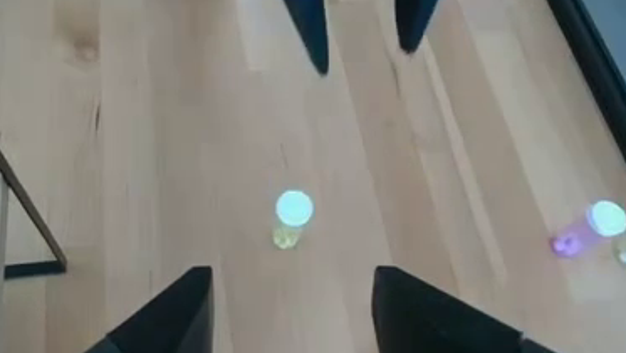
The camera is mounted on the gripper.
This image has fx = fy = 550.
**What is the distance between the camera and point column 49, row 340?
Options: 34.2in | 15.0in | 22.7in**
15.0in

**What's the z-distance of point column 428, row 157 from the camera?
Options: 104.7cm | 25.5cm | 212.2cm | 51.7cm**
51.7cm

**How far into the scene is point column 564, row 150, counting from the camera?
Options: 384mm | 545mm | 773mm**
545mm

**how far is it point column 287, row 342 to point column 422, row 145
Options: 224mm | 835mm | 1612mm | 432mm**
224mm

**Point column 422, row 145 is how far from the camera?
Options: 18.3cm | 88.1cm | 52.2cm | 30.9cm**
52.2cm

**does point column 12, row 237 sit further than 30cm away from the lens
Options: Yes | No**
Yes

